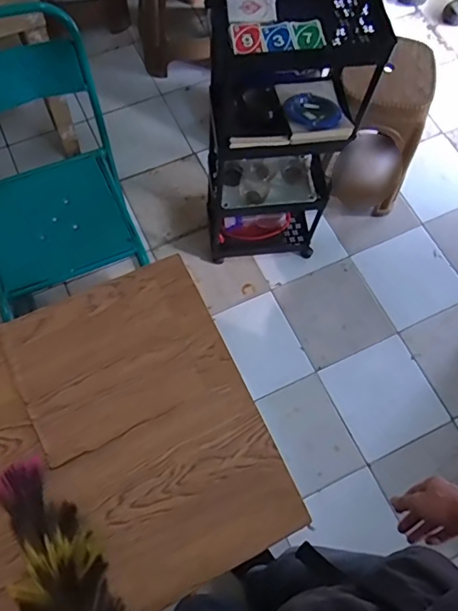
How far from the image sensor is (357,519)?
1.372 meters

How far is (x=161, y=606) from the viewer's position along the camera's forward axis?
67.7 centimetres

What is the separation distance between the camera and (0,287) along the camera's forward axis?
107.4 centimetres

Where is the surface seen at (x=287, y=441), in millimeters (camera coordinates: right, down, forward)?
(169, 392, 1441)

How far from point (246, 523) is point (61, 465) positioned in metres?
0.282

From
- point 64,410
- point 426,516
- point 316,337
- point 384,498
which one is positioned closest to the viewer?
point 426,516

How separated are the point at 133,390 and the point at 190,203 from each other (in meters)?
1.059

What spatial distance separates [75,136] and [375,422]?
132.1cm

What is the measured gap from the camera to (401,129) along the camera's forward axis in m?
1.383

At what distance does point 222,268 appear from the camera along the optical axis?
1602mm

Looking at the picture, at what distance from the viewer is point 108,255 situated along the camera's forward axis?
3.775 feet

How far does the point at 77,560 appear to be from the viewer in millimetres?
667

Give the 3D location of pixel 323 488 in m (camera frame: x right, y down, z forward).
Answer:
(0.265, 0.511, 1.402)

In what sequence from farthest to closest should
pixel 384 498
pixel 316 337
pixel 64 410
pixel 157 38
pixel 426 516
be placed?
1. pixel 157 38
2. pixel 316 337
3. pixel 384 498
4. pixel 64 410
5. pixel 426 516

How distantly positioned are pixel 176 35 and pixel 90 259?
1.405m

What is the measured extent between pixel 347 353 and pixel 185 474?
918 mm

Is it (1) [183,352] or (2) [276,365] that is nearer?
(1) [183,352]

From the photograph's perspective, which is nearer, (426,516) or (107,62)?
(426,516)

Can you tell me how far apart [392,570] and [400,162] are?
1.257 metres

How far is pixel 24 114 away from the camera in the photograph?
1693 millimetres

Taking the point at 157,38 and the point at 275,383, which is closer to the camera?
the point at 275,383

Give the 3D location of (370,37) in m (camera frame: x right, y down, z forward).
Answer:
(0.278, -0.529, 0.972)

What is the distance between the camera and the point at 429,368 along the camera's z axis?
155.0 cm
